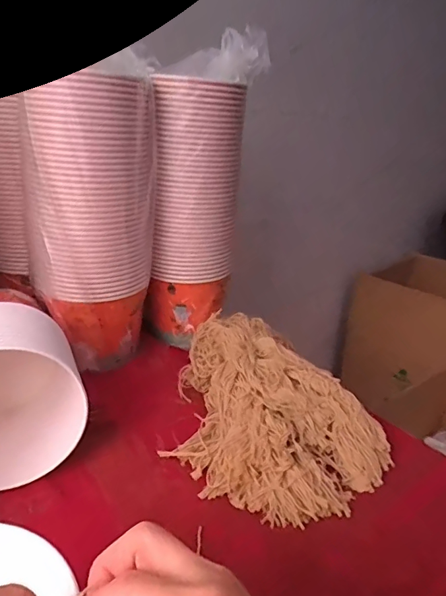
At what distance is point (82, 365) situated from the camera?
65.4cm

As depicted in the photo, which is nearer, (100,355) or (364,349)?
(100,355)

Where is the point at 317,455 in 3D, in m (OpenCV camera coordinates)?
(0.116, 0.193, 0.532)

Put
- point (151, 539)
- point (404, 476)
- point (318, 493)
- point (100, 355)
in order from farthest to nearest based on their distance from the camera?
point (100, 355)
point (404, 476)
point (318, 493)
point (151, 539)

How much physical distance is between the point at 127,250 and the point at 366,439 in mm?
408

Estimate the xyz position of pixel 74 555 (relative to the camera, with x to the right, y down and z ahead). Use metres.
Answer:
(-0.141, 0.244, 0.411)

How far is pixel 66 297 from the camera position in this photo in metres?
0.612

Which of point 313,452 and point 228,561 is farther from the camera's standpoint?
point 313,452

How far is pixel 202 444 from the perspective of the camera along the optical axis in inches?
20.90

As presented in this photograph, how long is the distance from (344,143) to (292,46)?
34.9 centimetres

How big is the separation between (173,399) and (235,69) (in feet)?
1.655

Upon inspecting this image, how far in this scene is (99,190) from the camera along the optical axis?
0.573 m

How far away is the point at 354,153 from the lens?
4.908 feet

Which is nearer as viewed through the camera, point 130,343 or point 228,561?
point 228,561

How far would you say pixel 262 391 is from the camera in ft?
1.836

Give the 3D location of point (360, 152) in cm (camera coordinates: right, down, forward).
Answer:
(46.4, -48.9, 146.2)

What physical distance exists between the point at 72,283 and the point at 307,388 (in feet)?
1.165

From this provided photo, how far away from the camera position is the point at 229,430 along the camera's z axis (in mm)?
526

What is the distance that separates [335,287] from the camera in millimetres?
1729

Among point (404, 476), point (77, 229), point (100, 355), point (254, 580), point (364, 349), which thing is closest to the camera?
point (254, 580)

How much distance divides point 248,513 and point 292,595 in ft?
0.291

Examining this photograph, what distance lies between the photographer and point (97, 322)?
2.104 ft

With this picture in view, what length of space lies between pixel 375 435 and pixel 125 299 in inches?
15.52
